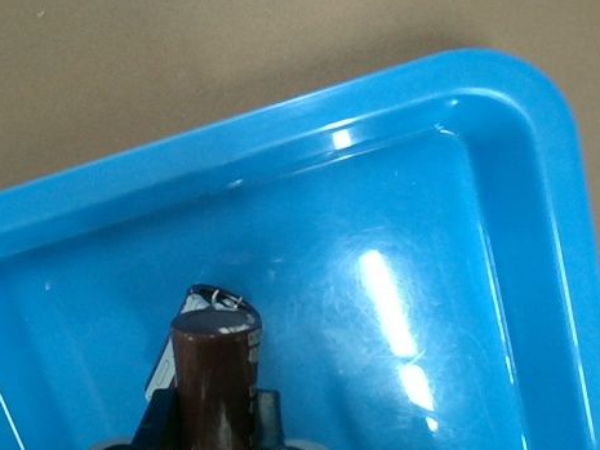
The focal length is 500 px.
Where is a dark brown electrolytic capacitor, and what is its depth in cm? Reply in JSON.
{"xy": [214, 339], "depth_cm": 14.2}
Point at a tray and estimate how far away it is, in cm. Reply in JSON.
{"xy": [395, 213], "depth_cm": 19.2}
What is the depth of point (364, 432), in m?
0.212
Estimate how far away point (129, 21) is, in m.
0.185
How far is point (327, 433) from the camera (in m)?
0.213
